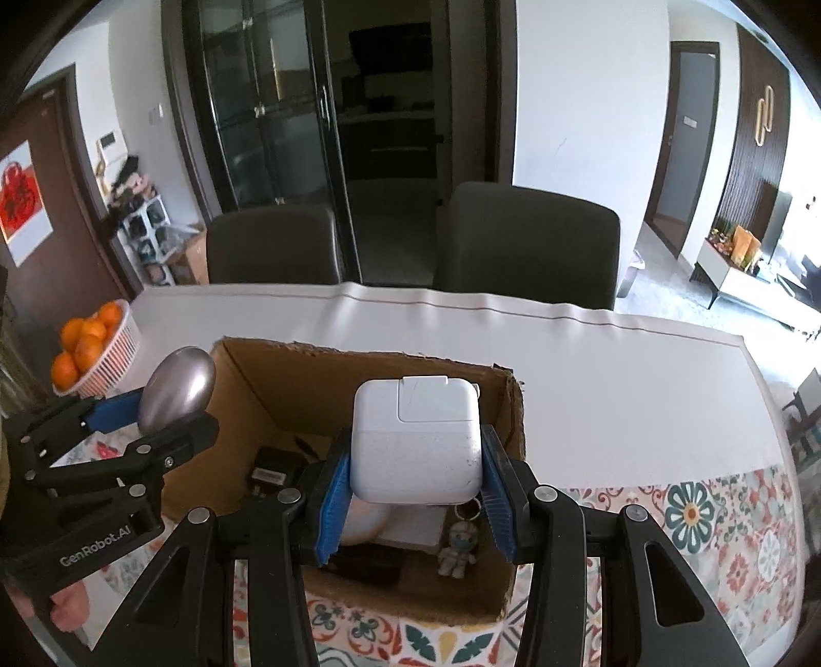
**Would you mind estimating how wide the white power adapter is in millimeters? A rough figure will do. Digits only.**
43

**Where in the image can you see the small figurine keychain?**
column 458, row 544

